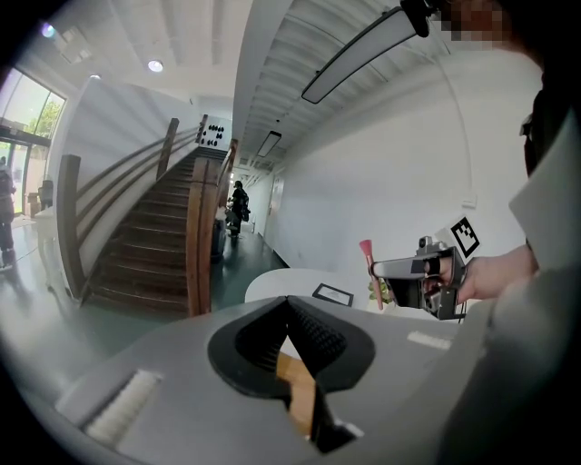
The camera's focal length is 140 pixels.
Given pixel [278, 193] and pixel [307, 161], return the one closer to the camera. Pixel [307, 161].
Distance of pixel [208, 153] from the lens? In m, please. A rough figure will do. 3.5m.
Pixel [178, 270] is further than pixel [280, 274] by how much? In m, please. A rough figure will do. 0.5m.
